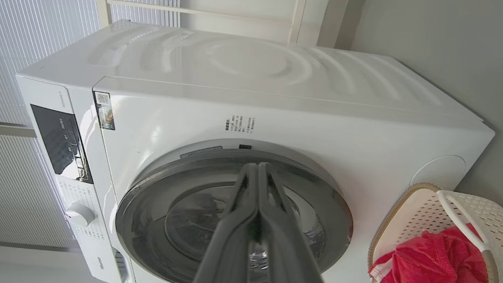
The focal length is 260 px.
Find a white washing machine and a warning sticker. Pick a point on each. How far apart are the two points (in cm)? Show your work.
White washing machine: pixel (165, 105), depth ~ 39.5 cm
Warning sticker: pixel (239, 124), depth ~ 41.5 cm
Difference in the image plane ~ 11.4 cm
Depth difference = 41.5 - 39.5 = 2.0 cm
Distance = sqrt(difference in the image plane**2 + depth difference**2) = sqrt(11.4**2 + 2.0**2) = 11.6 cm
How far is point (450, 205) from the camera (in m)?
0.354
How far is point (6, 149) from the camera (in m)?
1.392
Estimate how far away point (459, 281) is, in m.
0.372
